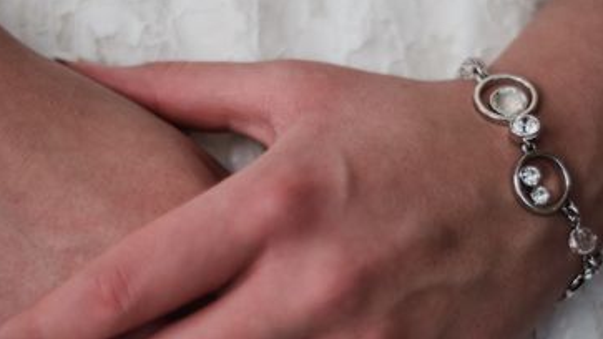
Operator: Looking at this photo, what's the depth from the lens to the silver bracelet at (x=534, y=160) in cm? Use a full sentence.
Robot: In camera coordinates, the silver bracelet at (x=534, y=160) has a depth of 32.2 cm.
